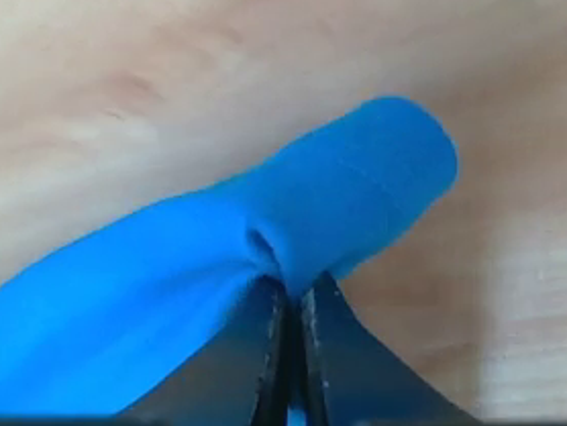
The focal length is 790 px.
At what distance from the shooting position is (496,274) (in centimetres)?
23.1

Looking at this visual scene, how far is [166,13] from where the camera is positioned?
26.0cm

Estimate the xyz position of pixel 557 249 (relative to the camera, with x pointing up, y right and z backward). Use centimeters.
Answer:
(-1.0, 7.8, -22.3)

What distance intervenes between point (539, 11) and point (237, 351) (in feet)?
0.506

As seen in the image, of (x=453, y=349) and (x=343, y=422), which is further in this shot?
(x=453, y=349)

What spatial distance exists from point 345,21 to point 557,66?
63mm

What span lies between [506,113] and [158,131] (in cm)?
11.6

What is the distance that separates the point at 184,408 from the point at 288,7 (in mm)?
181

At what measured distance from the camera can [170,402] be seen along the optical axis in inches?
3.31

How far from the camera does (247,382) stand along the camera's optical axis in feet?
0.296

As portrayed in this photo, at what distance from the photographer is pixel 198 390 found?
0.088 m

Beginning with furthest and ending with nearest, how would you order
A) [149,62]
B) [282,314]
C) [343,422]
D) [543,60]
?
[149,62]
[543,60]
[282,314]
[343,422]

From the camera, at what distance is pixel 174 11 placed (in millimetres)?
259

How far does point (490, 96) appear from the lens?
0.730 ft

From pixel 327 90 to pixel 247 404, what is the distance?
0.169 meters

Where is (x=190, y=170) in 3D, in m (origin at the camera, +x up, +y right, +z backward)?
(0.015, -0.031, -0.267)

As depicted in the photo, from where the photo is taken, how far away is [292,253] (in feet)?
0.446

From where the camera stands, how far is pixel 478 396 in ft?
0.787

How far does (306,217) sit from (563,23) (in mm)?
112

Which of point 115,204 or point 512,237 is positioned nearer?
point 512,237

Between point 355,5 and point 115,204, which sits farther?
point 115,204

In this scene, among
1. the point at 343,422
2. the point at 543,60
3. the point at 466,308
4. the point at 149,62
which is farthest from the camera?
the point at 149,62

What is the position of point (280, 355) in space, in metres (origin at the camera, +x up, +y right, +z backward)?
(-0.018, 0.000, -0.099)
